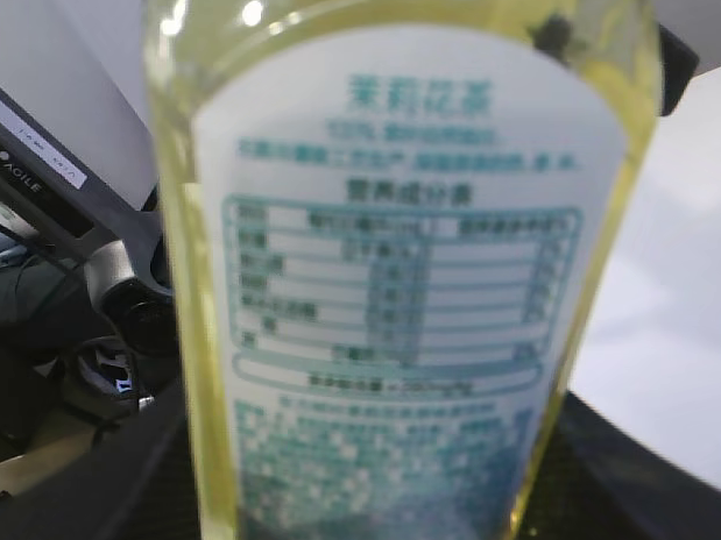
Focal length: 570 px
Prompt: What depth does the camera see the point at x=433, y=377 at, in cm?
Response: 6.6 cm from the camera.

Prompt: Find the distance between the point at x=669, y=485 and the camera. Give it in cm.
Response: Roughly 7.2 cm from the viewpoint.

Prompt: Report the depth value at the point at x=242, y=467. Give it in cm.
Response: It's 7.7 cm away.

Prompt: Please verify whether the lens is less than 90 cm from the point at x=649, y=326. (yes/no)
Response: yes

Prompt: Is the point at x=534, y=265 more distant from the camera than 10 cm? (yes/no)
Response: no

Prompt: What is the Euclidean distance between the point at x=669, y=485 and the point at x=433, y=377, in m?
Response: It comes to 0.034 m.

